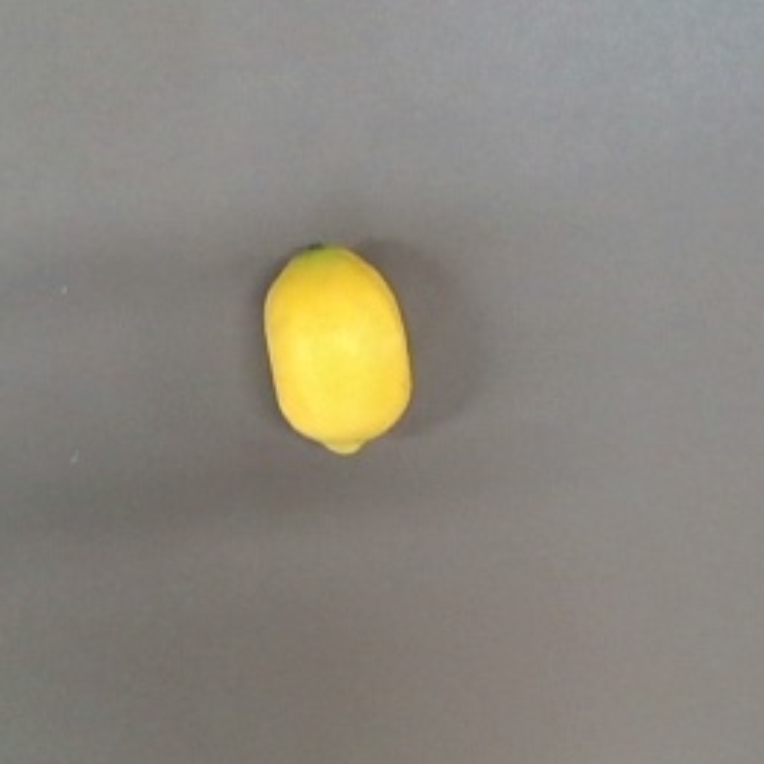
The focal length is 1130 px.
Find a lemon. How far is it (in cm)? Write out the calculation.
Pixel: (335, 320)
Edges: (320, 245), (355, 451)
Apparent size = √((355 − 320)² + (451 − 245)²) = 209 px
Actual size ≈ 9.1 cm
Depth = focal length × actual size / apparent size = 1130 × 9.1 / 209 = 49.2 cm
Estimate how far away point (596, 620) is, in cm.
56.7
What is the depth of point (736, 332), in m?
0.526
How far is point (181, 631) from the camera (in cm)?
57.5
